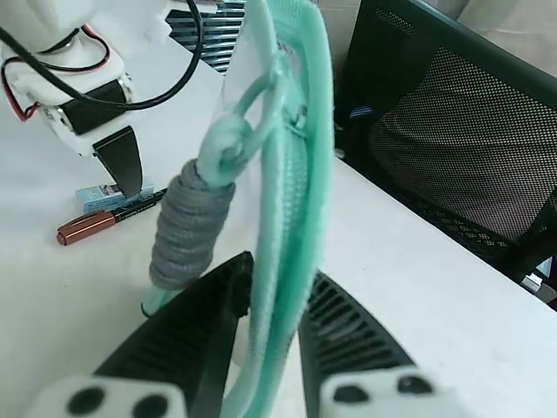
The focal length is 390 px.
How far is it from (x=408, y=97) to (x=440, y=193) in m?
0.182

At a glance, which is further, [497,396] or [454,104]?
[454,104]

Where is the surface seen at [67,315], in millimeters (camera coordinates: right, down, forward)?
(-125, 60, 224)

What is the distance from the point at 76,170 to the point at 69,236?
0.066 m

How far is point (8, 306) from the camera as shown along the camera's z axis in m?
0.216

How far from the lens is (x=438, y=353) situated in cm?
29.5

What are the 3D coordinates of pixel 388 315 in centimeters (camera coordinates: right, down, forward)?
(7.7, 8.1, 30.0)

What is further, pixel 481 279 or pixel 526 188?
pixel 526 188

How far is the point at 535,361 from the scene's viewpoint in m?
0.322

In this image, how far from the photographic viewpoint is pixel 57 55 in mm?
186

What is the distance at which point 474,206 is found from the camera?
0.685 m

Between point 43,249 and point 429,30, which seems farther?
point 429,30

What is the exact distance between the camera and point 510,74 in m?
0.541

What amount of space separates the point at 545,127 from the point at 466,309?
363 mm

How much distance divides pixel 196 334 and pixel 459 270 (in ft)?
1.063

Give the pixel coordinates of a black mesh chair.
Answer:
(435, 131)

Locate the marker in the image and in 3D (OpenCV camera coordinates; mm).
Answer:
(105,222), at (-123, 9, 266)

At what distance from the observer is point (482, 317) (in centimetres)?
33.4

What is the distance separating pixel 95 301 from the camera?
23.4cm
